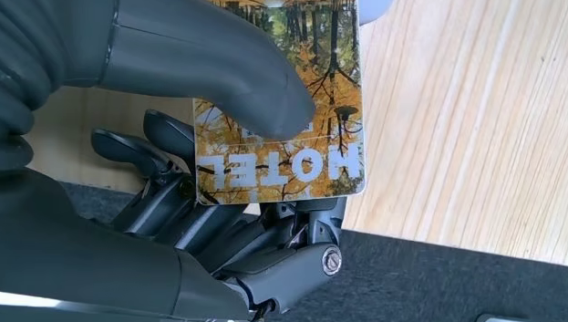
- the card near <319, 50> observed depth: 11.9 cm
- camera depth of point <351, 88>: 11.9 cm
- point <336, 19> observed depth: 11.7 cm
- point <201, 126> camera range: 12.7 cm
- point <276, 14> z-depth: 11.9 cm
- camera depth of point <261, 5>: 11.9 cm
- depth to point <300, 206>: 13.5 cm
